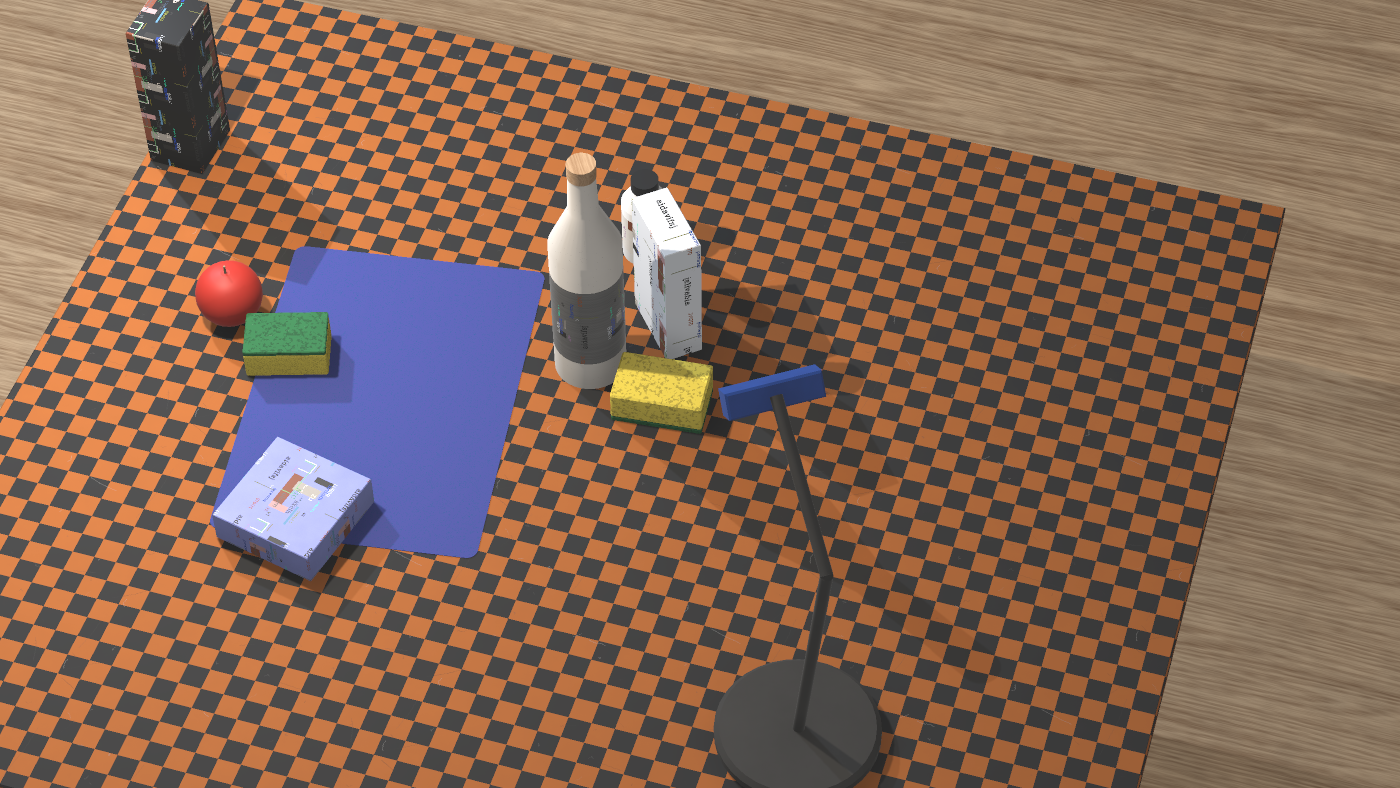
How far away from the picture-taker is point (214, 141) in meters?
3.551

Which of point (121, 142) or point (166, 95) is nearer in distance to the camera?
point (166, 95)

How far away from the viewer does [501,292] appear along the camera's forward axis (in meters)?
3.427

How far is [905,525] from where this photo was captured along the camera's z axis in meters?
3.222

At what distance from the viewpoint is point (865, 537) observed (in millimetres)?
3212

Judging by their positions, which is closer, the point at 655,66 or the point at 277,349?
the point at 277,349

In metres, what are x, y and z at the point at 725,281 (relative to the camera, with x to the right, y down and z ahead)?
(0.028, -0.122, 3.436)

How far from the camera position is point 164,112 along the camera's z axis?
348.4cm

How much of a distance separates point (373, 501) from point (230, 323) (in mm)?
279

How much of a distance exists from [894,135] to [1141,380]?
1.434 ft

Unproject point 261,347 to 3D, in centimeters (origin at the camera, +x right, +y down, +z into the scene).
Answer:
(-45.9, -4.9, 332.8)

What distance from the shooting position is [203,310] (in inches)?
132.54

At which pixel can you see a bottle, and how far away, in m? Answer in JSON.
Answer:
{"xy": [586, 283], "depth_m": 3.212}

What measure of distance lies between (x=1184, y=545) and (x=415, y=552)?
2.543ft

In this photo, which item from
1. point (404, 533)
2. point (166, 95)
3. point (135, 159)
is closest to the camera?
point (404, 533)

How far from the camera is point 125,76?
4.767 meters

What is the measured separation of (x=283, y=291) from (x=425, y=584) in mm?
430

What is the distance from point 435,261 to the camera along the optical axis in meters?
3.456
